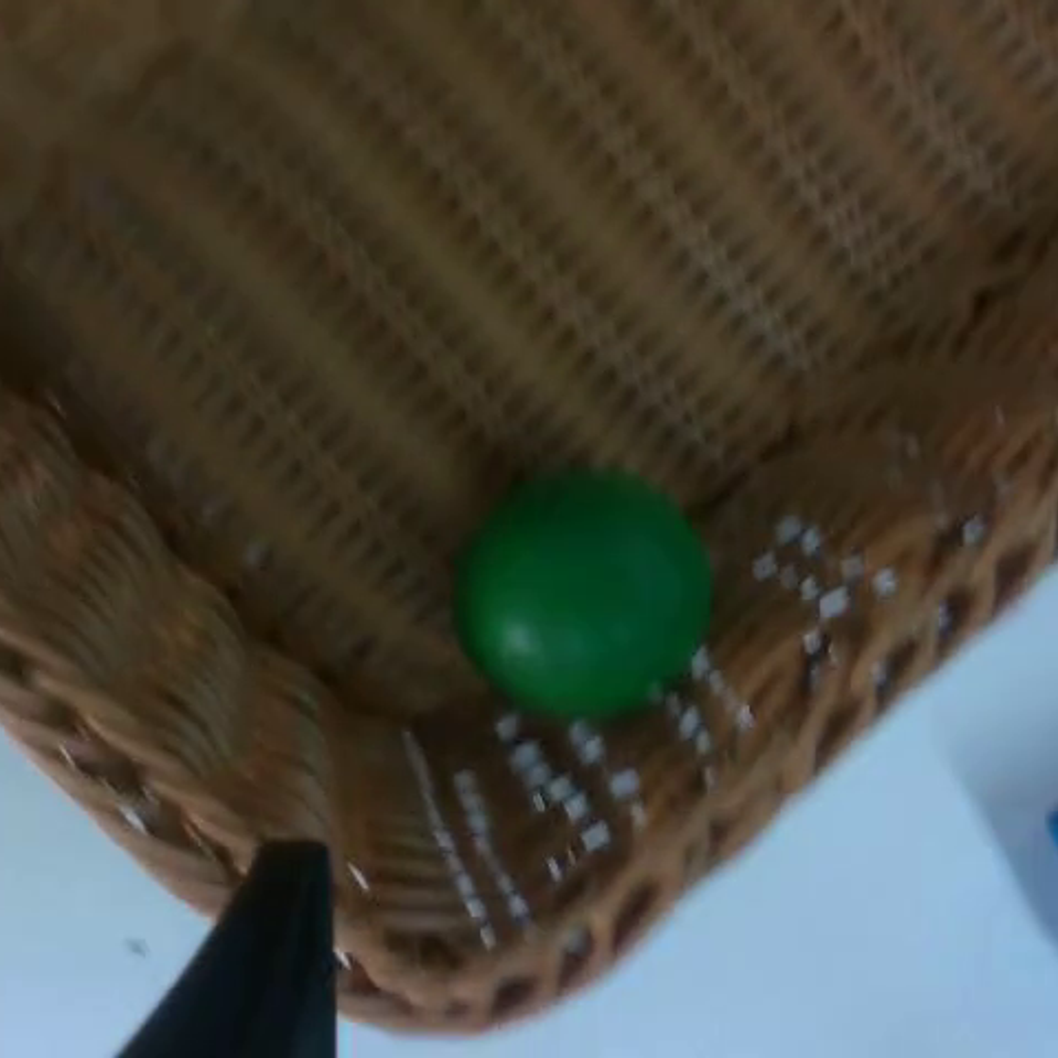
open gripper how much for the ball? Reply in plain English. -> I'd put it at 0.041 m.
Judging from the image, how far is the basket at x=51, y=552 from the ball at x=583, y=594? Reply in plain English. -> Best guess: 0.089 m.
